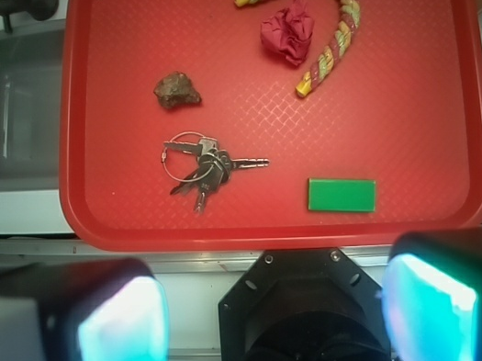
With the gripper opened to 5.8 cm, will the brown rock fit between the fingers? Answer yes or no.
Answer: yes
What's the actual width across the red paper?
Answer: roughly 4.6 cm
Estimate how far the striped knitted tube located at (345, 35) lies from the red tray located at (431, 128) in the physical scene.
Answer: roughly 12.2 cm
